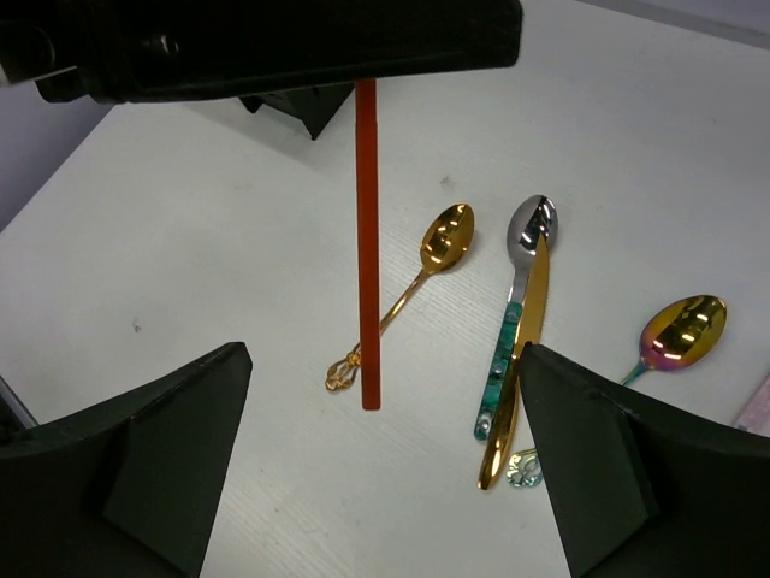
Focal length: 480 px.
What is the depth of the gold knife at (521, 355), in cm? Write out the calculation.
Physical size: about 20.1 cm
Edges: (488, 489), (548, 250)
Size in the image = sqrt((548 - 488)^2 + (489 - 250)^2) = 246 px
Distance = focal length * physical size / size in the image = 480 * 20.1 / 246 = 39.2 cm
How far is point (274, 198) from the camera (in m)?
0.515
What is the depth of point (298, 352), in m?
0.441
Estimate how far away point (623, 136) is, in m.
0.435
